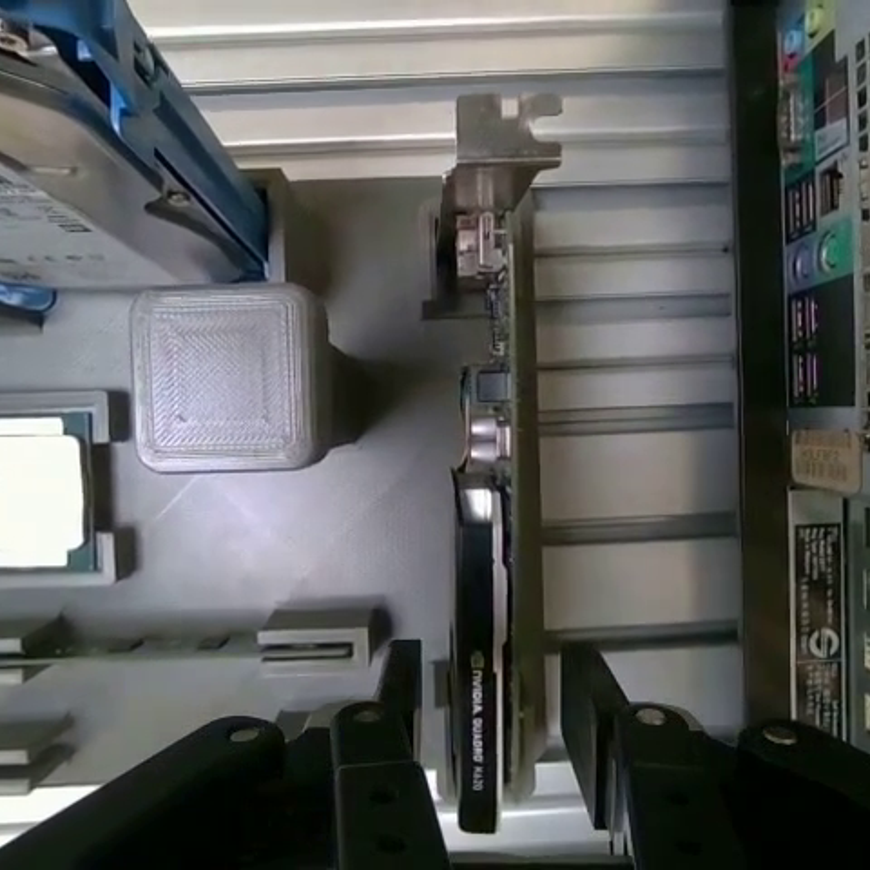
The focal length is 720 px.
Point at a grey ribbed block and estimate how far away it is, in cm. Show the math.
Location: (227, 379)
Edges: (133, 377), (328, 377)
Span in pixels = 328 - 133 = 195 px
Actual span ≈ 2.9 cm
Distance = focal length × actual span / span in pixels = 720 × 2.9 / 195 = 10.7 cm
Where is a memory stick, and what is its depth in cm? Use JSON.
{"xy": [136, 638], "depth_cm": 24.8}
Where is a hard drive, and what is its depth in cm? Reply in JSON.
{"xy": [9, 127], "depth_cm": 11.9}
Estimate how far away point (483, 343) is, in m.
0.246
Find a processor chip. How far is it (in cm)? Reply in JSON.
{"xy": [28, 492], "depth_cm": 23.1}
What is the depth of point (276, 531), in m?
0.248
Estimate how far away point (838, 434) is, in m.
0.207
